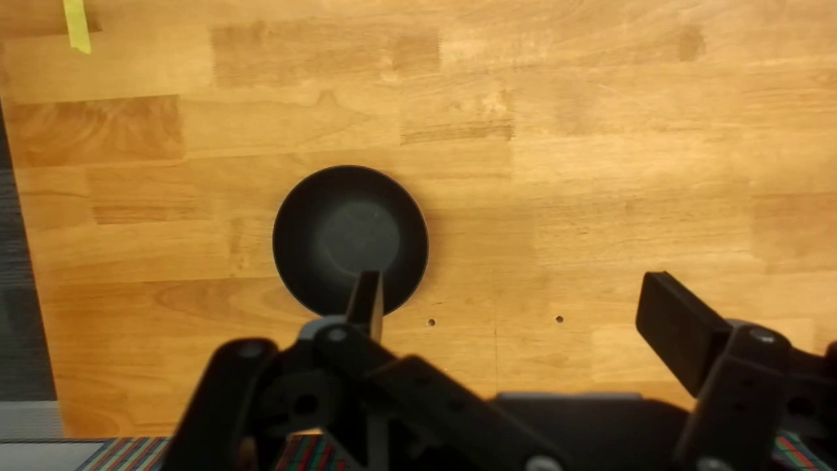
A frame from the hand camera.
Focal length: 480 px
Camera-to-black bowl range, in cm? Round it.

60 cm

